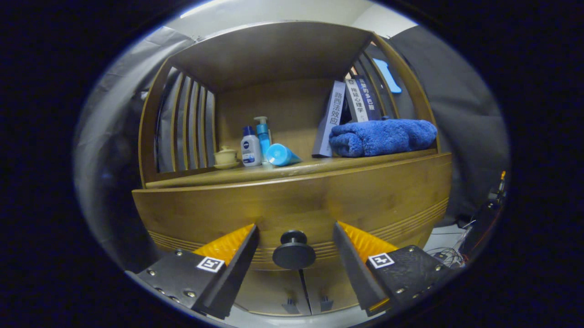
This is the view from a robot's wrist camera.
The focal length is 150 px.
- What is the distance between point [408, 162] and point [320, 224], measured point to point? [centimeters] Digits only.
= 14.3
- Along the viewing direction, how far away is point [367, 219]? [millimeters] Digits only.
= 156
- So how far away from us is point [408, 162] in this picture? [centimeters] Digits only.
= 15.3
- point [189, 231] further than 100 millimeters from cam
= Yes.
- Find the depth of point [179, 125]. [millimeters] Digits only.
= 293
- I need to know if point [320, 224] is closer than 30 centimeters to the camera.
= Yes.
